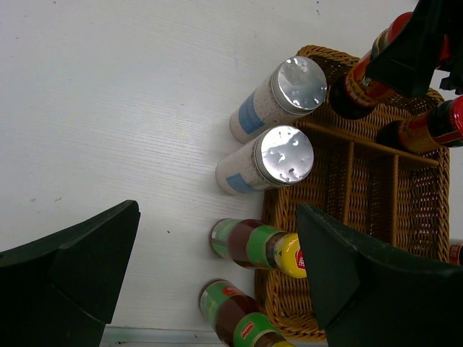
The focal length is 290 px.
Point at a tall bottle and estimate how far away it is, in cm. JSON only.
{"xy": [255, 245], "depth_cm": 25.5}
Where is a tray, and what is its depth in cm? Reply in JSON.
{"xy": [386, 191], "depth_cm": 43.3}
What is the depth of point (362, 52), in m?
0.513
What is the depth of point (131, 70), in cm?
38.1
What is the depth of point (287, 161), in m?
0.264
